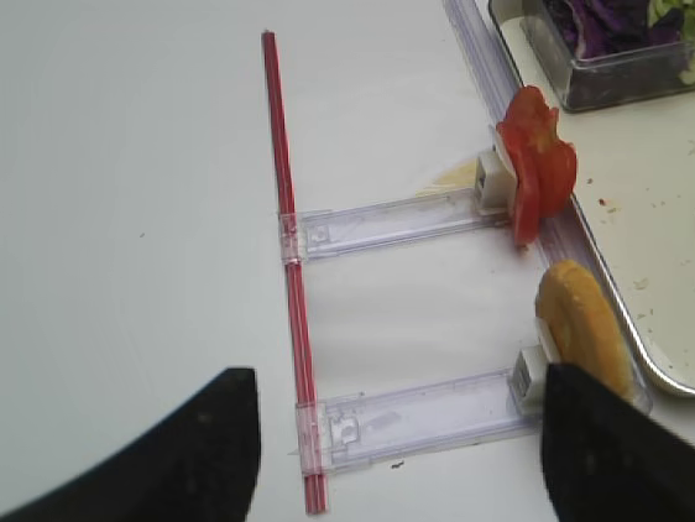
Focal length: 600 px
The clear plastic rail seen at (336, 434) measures 3 cm across.
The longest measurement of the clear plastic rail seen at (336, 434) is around 12 cm.
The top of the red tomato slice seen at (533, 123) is 5 cm above the work surface.
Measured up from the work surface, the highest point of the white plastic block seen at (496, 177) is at 5 cm.
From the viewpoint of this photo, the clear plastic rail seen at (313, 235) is 41 cm away.
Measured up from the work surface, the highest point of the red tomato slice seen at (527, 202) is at 5 cm.
